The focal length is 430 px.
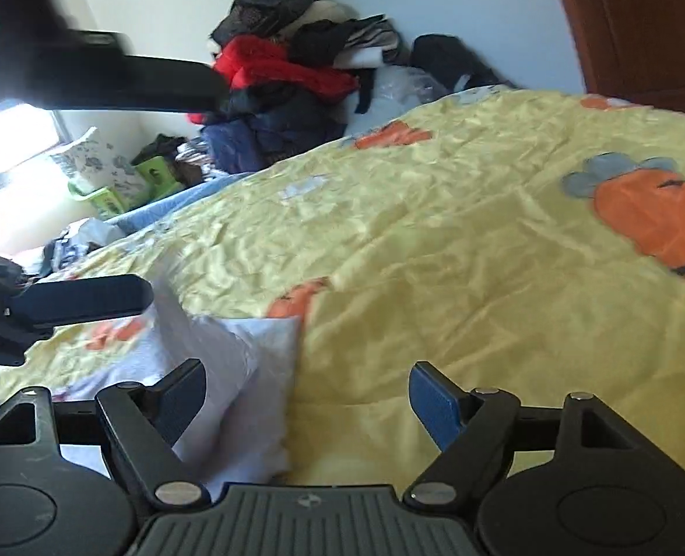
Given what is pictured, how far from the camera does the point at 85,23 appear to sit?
7.256ft

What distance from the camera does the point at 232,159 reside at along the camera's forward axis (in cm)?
147.9

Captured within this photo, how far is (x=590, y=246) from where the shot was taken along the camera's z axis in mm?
225

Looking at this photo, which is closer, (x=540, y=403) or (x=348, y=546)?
(x=348, y=546)

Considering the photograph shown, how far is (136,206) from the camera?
2070 millimetres

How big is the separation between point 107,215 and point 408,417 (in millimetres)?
2226

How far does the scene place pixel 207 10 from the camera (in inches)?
78.47

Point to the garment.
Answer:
(249, 388)

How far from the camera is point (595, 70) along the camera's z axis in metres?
1.536

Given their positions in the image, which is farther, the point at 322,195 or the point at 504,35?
the point at 504,35

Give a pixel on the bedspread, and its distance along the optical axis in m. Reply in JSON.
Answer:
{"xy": [488, 225], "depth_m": 0.289}

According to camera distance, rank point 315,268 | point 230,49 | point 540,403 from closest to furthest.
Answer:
point 540,403 → point 315,268 → point 230,49

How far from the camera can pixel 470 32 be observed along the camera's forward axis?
1.665 meters

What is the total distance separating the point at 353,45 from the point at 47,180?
1860 millimetres

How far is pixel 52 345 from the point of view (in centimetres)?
39.1

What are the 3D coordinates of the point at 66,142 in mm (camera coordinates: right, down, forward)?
(-1663, -821, 2157)

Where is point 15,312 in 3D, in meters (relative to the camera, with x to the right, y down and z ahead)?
(-0.118, 0.014, 0.124)

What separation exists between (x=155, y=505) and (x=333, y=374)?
6.83 inches

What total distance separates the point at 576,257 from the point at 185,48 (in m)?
2.589
